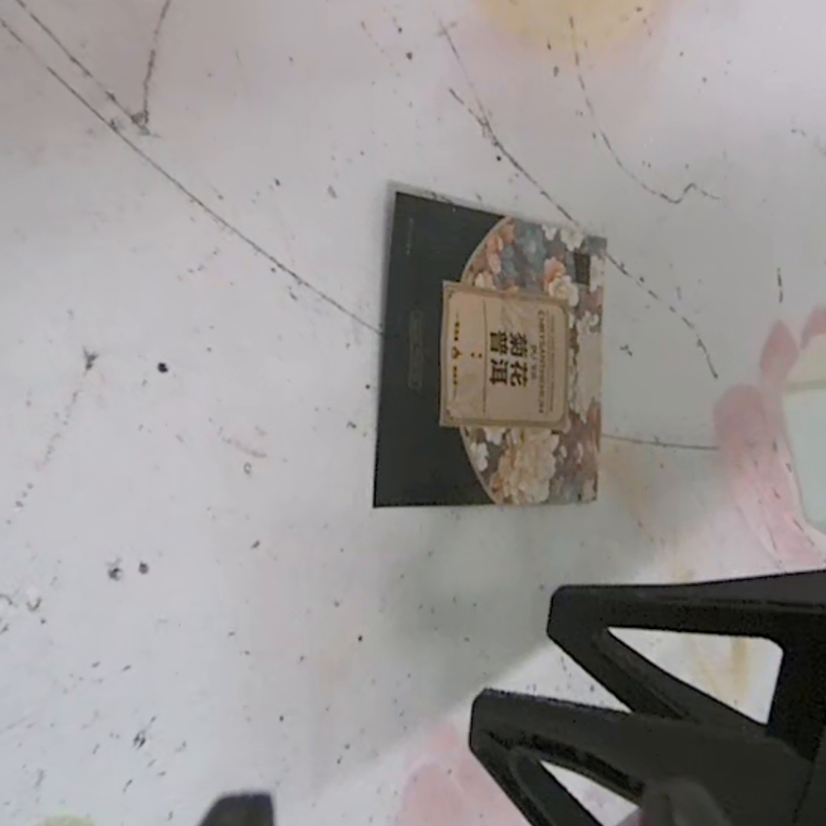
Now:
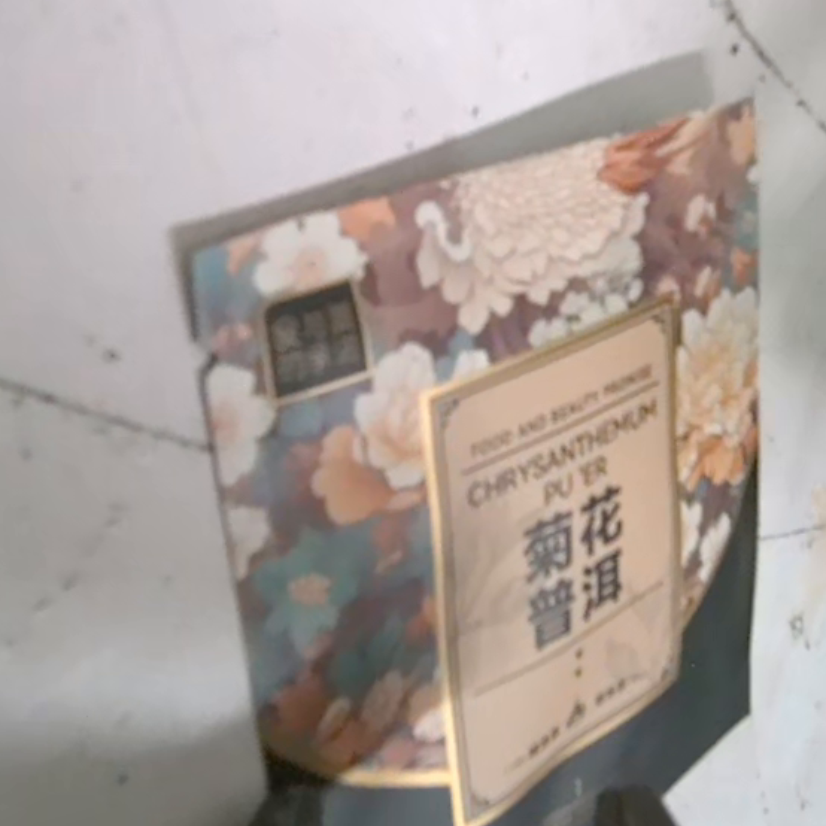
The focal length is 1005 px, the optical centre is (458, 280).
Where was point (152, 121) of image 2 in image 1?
[241, 126]
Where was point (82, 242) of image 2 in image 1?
[216, 158]
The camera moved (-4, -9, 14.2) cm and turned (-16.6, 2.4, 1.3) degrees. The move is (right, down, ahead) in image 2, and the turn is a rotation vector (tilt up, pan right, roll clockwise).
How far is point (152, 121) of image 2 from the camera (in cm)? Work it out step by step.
Match in image 1: (241, 126)
Lens distortion: small, but non-square pixels can throw off triangulation
Depth by eye ≈ 8.0 cm
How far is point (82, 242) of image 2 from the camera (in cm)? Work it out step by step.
Match in image 1: (216, 158)
Lens distortion: small
With the camera's turn undone = (216, 158) rotated by (16.6, -2.4, -1.3) degrees = (142, -154)
Shift in y = -154 − 242 = -396 px
Pixels from centre = -154 − 280 = -434 px
Depth = (focal length × move down − pixels from centre × move ahead) / shift = (1005 × (-9) − (-434) × 14.2) / (-396) = (-9045 − (-6162.8)) / (-396) = -2882.2 / (-396) = 7.3 cm
